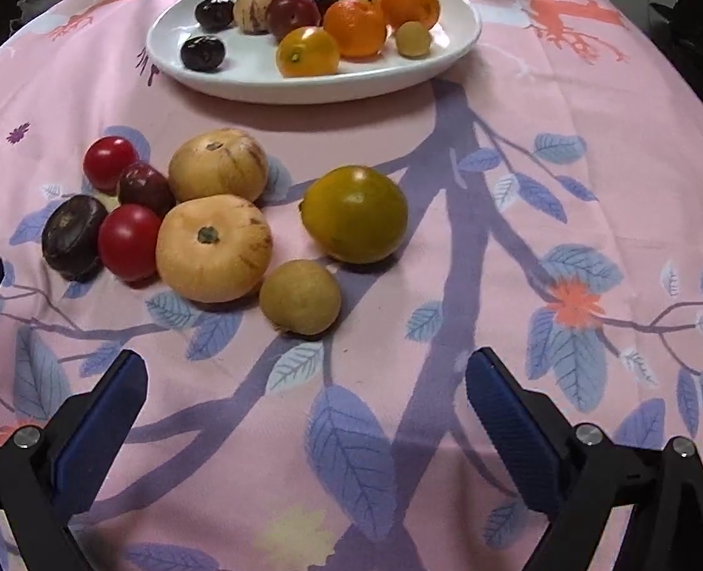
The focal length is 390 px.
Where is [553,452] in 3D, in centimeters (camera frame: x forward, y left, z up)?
(7.1, -4.4, -3.7)

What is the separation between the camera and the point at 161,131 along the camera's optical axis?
0.677 feet

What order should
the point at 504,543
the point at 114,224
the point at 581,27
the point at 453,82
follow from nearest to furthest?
the point at 504,543, the point at 114,224, the point at 453,82, the point at 581,27

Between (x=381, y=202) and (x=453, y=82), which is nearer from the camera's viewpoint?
(x=381, y=202)

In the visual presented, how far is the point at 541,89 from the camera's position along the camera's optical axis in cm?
22.9

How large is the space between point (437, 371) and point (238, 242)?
0.086 meters

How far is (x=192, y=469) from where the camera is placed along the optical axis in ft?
0.384

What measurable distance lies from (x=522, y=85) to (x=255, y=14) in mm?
206

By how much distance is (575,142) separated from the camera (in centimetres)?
20.4

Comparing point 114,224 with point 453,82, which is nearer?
point 114,224

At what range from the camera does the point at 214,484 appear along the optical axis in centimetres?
11.5

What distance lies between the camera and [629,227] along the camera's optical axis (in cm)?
17.0

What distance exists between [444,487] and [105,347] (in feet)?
0.460

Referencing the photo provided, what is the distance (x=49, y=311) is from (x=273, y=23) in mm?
237

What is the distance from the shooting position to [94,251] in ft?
0.487

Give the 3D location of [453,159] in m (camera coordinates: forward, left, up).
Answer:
(0.196, -0.055, 0.065)

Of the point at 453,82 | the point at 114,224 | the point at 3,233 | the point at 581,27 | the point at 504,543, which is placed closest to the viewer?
the point at 504,543

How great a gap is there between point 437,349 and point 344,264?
5.1 cm

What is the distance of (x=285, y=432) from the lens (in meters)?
0.129

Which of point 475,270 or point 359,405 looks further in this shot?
point 475,270

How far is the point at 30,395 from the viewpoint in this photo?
0.400 feet

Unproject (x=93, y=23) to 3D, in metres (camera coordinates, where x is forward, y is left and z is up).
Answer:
(0.325, 0.315, 0.319)

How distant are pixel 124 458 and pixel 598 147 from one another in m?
0.293
